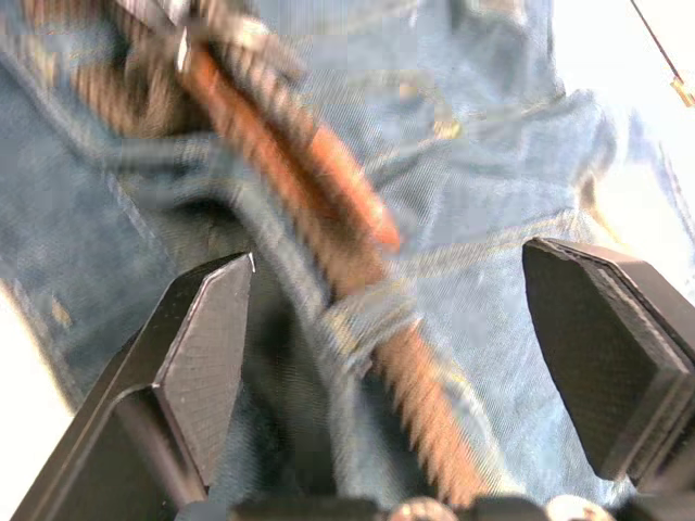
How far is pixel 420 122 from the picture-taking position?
226mm

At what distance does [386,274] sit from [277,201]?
3.7cm

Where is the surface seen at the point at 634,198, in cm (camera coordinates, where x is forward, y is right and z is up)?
(34.0, 23.3, 4.8)

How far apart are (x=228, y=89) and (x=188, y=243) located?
48mm

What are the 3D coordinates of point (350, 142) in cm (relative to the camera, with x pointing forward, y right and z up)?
(19.3, 0.1, 5.2)

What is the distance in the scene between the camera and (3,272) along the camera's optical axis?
115 millimetres

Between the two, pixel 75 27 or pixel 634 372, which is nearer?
pixel 634 372

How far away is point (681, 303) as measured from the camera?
6.7 centimetres

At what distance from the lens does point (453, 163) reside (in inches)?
8.88

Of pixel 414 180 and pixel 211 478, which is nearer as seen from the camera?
pixel 211 478

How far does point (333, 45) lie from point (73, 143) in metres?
0.13

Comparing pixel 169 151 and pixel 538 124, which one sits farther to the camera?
pixel 538 124

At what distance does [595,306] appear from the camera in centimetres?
7.2

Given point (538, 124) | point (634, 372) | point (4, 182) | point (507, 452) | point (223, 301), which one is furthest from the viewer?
point (538, 124)

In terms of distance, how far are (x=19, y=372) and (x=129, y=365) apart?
73mm

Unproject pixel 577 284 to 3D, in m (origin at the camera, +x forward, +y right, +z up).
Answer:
(0.079, 0.043, -0.005)

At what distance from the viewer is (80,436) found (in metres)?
0.05

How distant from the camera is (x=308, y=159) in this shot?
0.381ft

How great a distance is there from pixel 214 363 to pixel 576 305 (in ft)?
0.22

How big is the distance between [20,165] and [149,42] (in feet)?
0.17

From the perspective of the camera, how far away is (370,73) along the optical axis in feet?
0.72

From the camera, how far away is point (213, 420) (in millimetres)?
75

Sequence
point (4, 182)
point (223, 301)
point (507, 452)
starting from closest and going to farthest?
point (223, 301) → point (4, 182) → point (507, 452)
